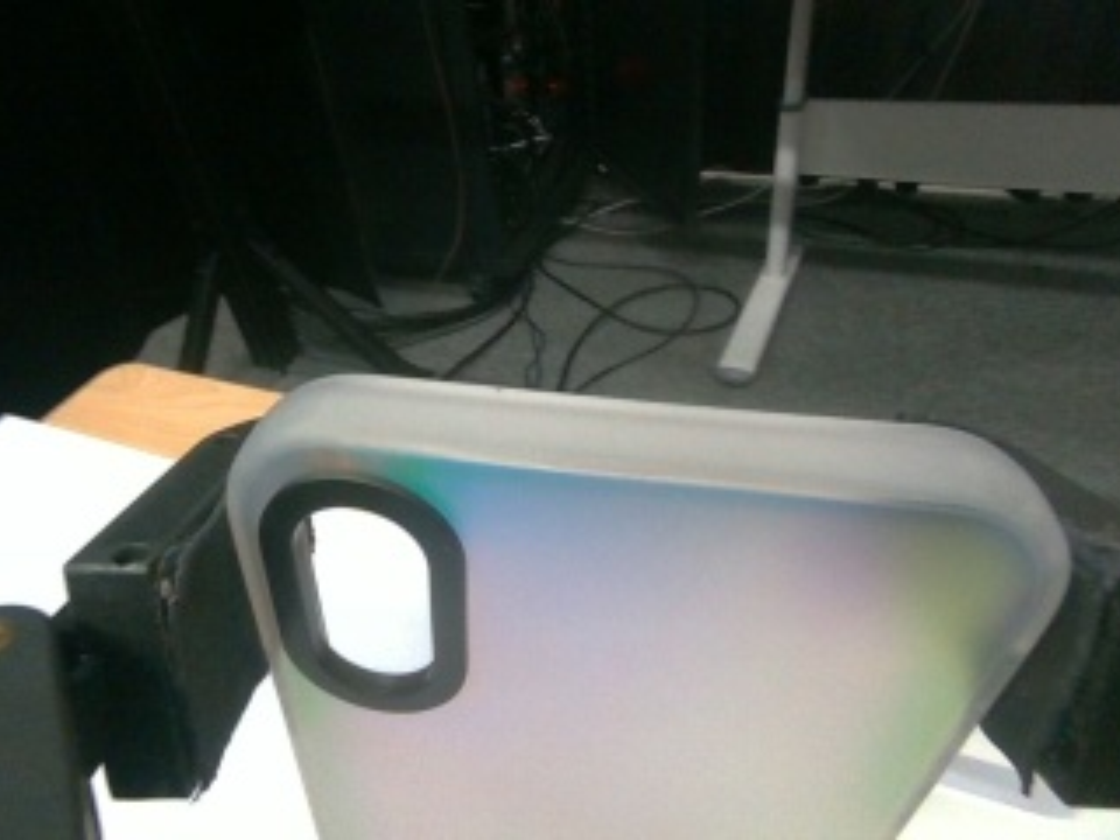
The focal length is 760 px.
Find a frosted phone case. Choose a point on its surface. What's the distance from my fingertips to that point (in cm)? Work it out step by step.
Where the fingertips would meet: pixel (573, 463), depth ≈ 11.2 cm
Frosted phone case: pixel (747, 593), depth ≈ 6.7 cm
Ahead = object depth − fingertip depth = 6.7 − 11.2 = -4.5 cm
Right of the fingertips ≈ 1.2 cm
Down from the fingertips ≈ 0.9 cm
Total distance = √(ahead² + right² + down²) = √((-4.5)² + 1.2² + 0.9²) = 4.7 cm
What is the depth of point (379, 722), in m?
0.081
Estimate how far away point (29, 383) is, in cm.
125.2
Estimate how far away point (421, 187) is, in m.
1.541
